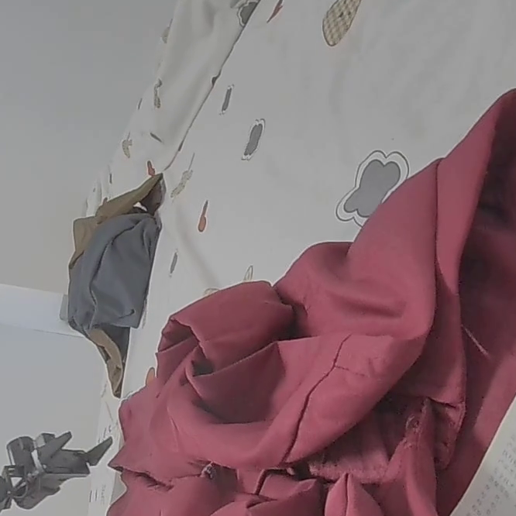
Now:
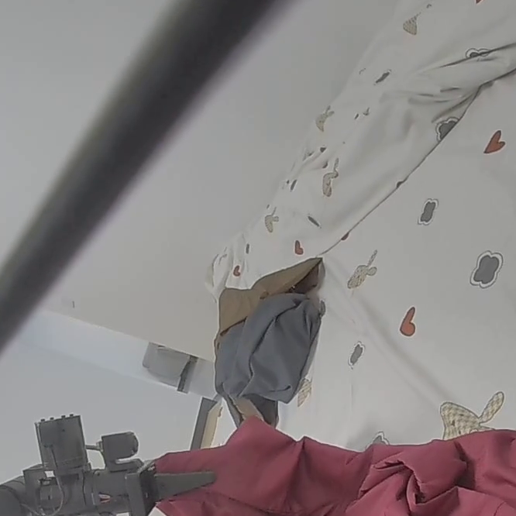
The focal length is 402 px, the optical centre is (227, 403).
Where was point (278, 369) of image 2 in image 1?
[120, 293]
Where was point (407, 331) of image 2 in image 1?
[201, 228]
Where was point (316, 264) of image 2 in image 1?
[158, 181]
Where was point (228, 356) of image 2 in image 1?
[76, 288]
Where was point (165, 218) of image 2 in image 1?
[33, 160]
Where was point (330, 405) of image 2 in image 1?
[157, 321]
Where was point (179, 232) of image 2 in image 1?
[49, 172]
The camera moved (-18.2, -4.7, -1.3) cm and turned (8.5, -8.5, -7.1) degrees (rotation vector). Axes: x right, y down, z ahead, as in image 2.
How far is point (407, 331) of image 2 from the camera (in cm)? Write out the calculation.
Match in image 1: (201, 228)
Lens distortion: too large to triangulate
Depth ≈ 51.7 cm
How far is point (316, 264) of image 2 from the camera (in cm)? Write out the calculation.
Match in image 1: (158, 181)
Lens distortion: too large to triangulate
Depth ≈ 91.0 cm
